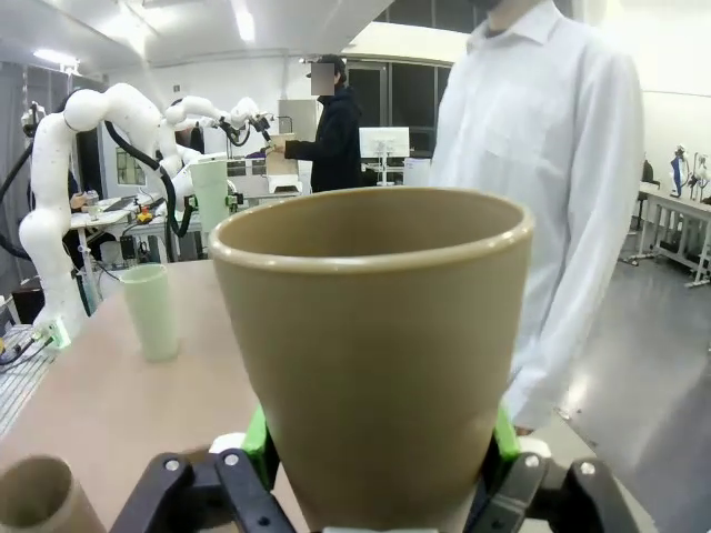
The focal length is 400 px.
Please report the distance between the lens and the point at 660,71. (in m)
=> ~3.879m
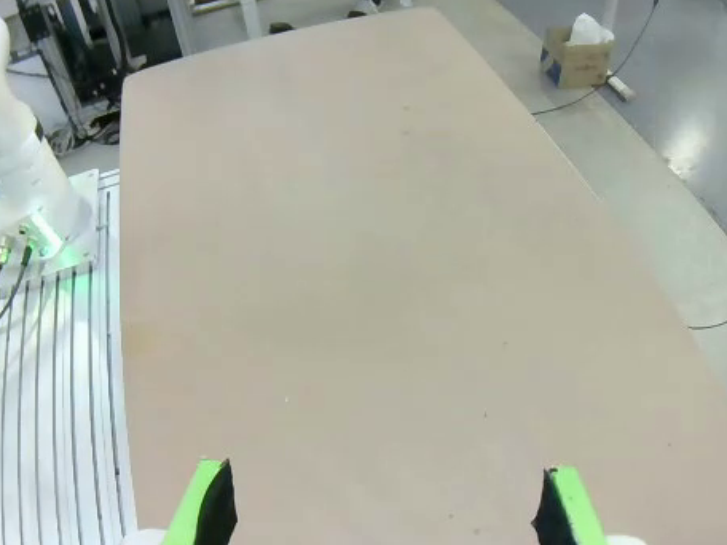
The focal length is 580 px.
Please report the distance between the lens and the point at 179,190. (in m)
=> ~0.746m
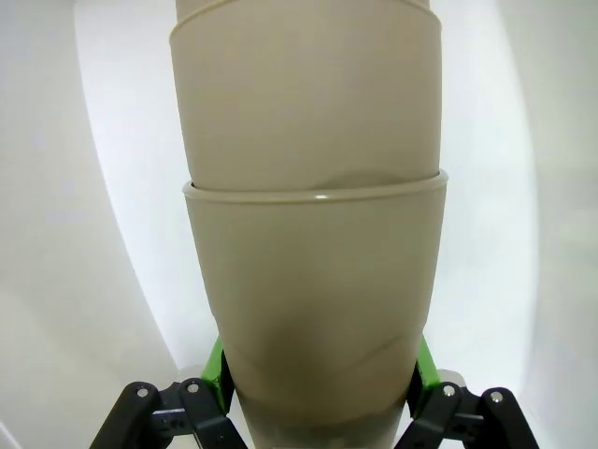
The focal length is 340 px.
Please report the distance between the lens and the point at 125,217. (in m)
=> ~0.280m
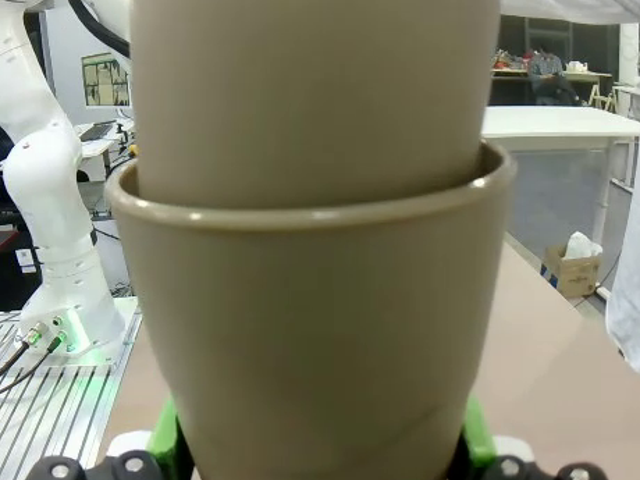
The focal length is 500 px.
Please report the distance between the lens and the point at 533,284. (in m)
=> ~0.707m
